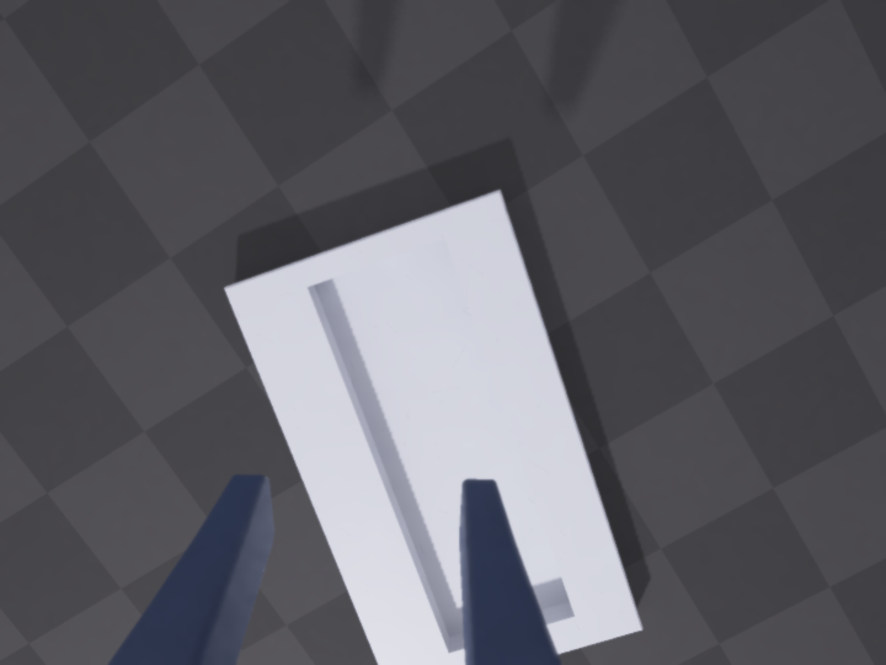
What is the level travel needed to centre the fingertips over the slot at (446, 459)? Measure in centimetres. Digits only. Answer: 1.6
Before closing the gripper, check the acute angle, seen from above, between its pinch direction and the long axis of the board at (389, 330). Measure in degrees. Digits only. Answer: 69
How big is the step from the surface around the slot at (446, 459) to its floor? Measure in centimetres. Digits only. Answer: 0.7
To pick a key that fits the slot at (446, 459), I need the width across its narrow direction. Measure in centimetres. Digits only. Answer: 3.5
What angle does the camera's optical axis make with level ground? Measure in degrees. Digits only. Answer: 79
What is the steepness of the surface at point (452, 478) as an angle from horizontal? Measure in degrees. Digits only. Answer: 0
